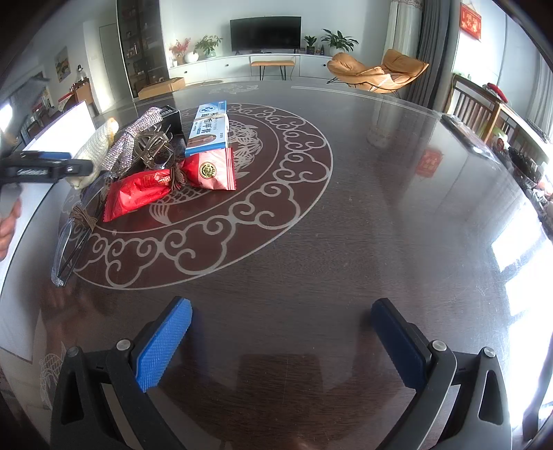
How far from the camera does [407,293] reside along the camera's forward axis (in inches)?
4.41

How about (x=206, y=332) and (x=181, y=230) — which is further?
(x=181, y=230)

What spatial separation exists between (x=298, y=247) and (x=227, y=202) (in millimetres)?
65

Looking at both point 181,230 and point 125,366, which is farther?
point 181,230

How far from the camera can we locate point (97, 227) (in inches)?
5.65

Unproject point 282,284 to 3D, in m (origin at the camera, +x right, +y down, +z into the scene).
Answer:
(0.002, 0.026, 0.118)

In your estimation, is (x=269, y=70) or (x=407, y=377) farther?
(x=269, y=70)

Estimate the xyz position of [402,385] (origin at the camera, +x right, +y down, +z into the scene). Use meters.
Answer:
(0.066, 0.079, 0.080)

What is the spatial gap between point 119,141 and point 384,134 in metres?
0.314

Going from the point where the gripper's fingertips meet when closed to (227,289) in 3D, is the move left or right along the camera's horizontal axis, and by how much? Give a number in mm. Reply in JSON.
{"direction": "left", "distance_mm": 31}

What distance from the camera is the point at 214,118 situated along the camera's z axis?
0.203 metres

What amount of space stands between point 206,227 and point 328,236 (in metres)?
0.083

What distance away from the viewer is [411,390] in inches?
3.02

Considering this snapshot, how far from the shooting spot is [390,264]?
124mm

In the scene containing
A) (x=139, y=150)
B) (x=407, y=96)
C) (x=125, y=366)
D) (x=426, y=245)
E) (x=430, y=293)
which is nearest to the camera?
(x=125, y=366)

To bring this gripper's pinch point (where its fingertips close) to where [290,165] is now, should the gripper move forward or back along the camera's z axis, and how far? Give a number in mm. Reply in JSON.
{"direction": "forward", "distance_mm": 53}

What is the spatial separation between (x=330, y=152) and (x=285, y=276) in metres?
0.141

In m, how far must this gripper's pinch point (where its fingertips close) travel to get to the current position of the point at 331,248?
0.044

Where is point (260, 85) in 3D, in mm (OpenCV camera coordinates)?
(-41, -330, 374)

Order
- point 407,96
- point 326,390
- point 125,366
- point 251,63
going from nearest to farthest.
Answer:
point 125,366 < point 326,390 < point 407,96 < point 251,63

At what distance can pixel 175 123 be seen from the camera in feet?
0.742

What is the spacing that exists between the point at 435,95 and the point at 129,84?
13.164 feet

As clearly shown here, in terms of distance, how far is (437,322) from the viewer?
99 mm

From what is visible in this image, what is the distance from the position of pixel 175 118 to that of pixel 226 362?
27.6cm

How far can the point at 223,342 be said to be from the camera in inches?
3.85

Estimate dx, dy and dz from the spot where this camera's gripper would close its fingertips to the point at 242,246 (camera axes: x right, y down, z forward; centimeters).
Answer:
(-2.5, -3.1, 0.3)

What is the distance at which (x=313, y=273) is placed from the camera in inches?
4.79
